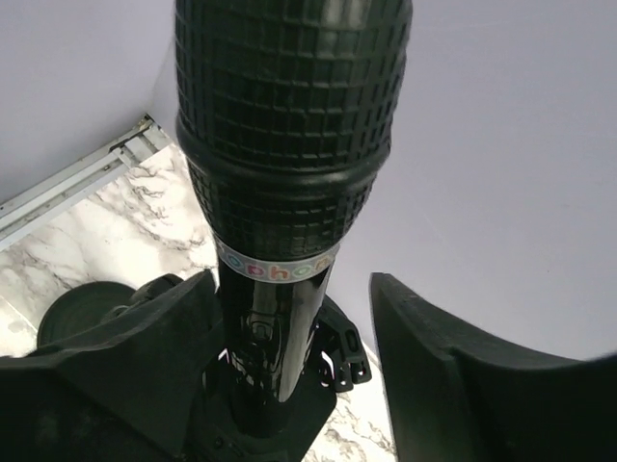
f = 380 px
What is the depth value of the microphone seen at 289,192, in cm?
Roughly 7.2 centimetres.

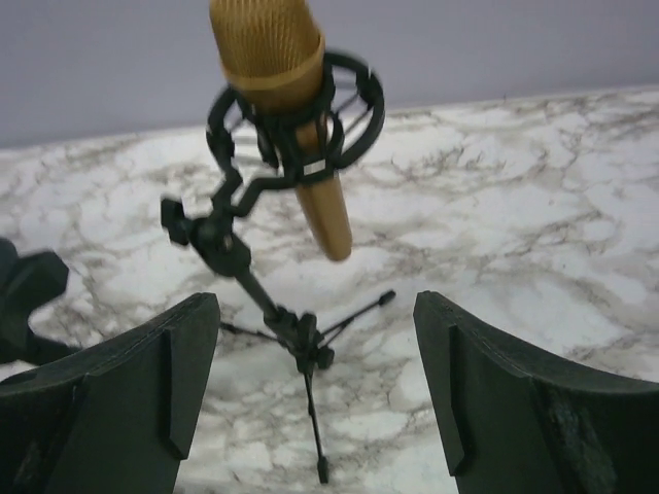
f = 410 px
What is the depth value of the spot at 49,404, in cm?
Roughly 6.0 centimetres.

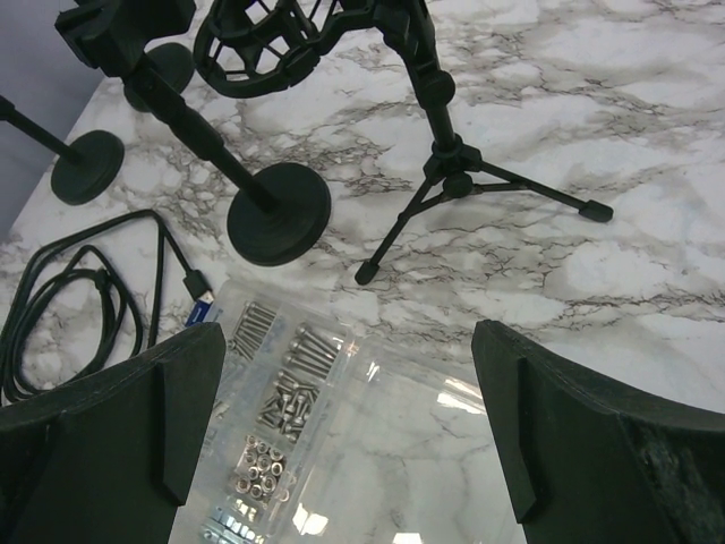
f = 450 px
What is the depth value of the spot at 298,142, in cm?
Roughly 47.3 centimetres.

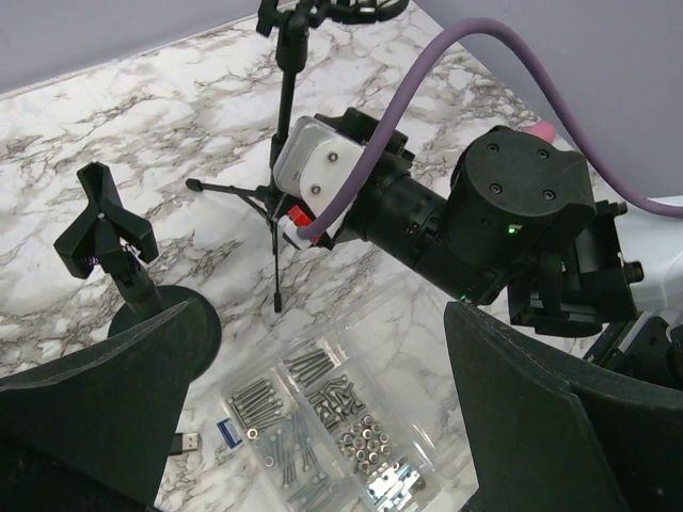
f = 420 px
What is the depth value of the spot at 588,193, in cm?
Roughly 21.2 centimetres.

